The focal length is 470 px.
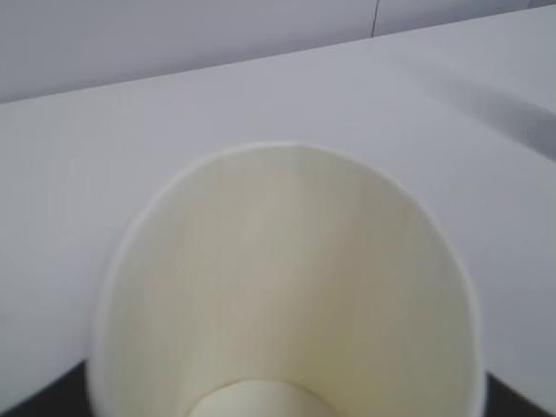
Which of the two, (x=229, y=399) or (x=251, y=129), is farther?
(x=251, y=129)

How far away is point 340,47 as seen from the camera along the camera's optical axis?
413 mm

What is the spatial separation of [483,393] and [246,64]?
0.324 m

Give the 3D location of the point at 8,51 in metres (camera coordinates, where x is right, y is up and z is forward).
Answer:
(-0.160, 0.094, 0.278)

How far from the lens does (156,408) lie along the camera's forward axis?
0.099 meters

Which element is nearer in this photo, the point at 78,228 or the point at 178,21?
the point at 78,228

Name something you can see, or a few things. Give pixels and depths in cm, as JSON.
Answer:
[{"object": "cup", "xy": [289, 293], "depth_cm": 14.2}]

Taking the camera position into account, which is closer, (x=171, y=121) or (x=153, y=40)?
(x=171, y=121)

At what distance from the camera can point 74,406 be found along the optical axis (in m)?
0.071

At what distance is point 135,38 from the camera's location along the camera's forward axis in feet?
1.059

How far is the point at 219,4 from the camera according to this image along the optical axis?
348 mm

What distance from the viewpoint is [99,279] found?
0.575 ft

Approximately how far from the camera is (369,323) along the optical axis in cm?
12.8

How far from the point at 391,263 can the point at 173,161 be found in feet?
0.515

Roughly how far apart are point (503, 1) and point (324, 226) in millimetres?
600

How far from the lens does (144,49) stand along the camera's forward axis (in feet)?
1.085

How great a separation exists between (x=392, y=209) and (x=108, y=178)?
15.9 centimetres

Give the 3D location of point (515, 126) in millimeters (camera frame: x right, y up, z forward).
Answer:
(154, 54, 307)
